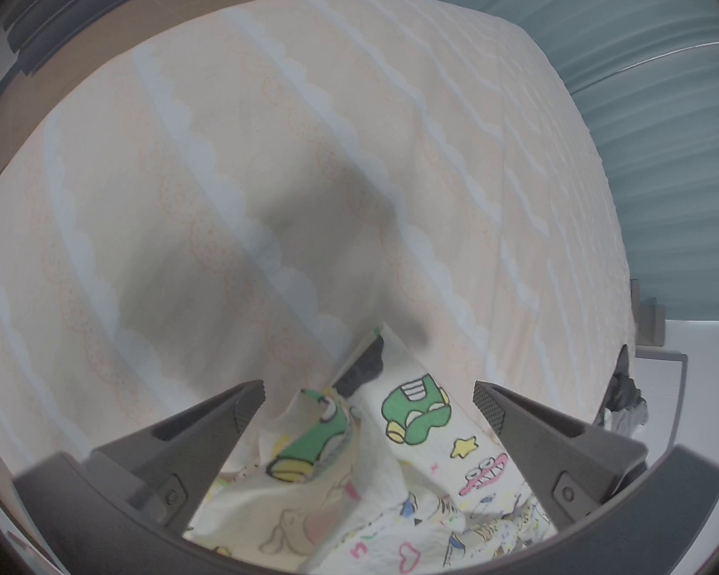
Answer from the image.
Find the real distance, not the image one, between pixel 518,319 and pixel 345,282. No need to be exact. It's about 16 cm.
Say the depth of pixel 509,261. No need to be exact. That's 17 cm.
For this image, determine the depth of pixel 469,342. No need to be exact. Estimated at 15 cm.
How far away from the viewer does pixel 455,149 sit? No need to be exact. Its depth is about 15 cm.
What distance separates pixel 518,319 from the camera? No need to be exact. About 17 cm.
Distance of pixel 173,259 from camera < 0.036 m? nope
